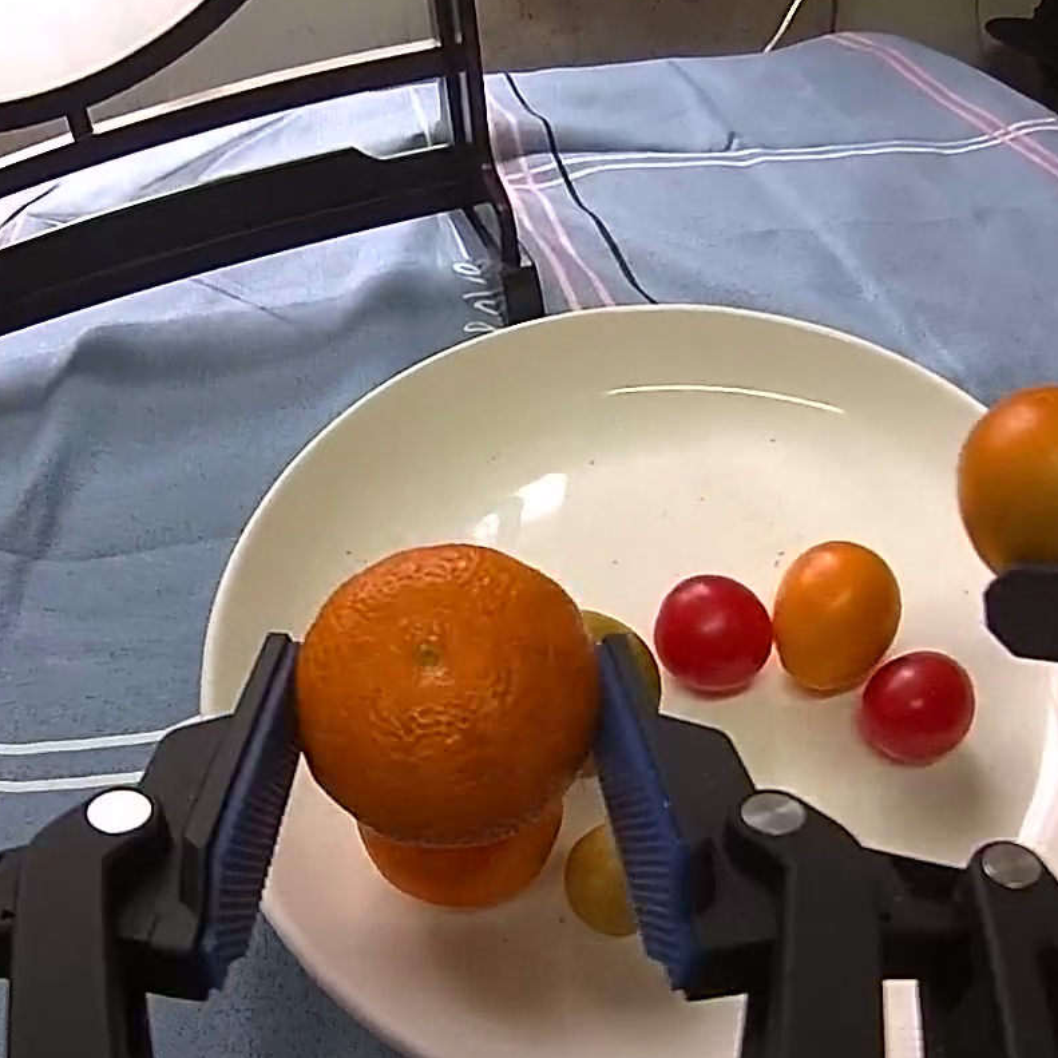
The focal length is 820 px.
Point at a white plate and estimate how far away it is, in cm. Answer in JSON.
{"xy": [644, 447], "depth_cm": 27.5}
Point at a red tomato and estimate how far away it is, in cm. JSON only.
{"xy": [710, 627], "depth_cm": 19.6}
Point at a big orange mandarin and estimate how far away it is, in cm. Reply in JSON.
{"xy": [451, 688], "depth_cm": 10.1}
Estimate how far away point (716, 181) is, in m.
0.43
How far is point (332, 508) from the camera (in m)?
0.25
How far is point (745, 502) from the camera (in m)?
0.25
